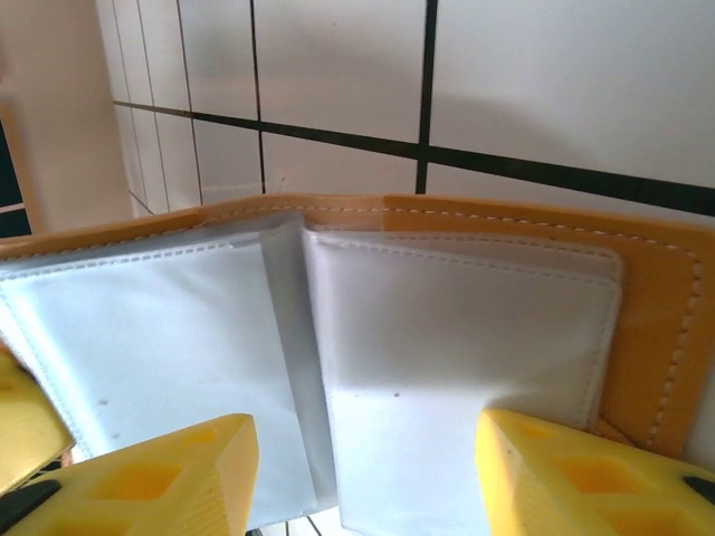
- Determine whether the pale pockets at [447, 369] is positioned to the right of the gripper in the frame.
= Yes
